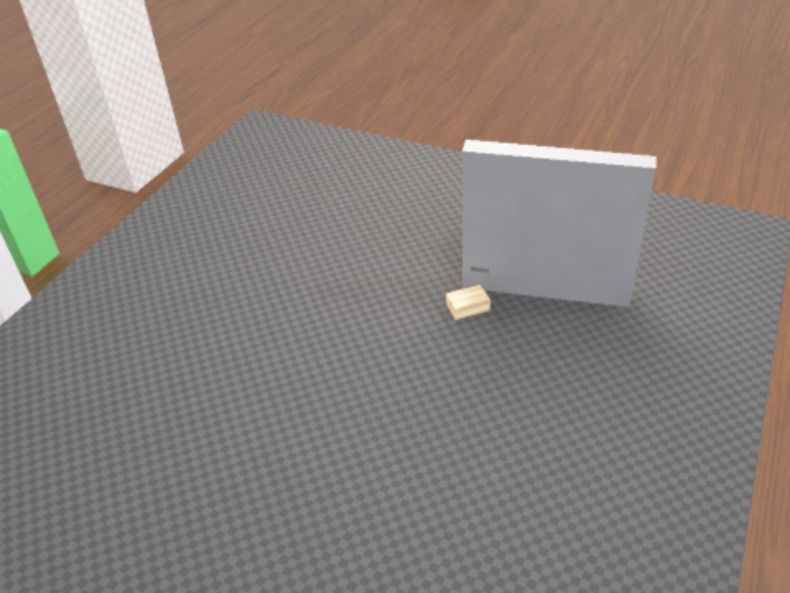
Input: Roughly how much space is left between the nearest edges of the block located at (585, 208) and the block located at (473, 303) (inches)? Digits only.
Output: 0.4
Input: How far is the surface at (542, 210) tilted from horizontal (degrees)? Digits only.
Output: 90
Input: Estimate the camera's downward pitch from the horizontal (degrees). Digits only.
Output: 42
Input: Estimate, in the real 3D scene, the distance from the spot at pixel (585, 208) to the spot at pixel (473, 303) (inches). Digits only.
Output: 6.8
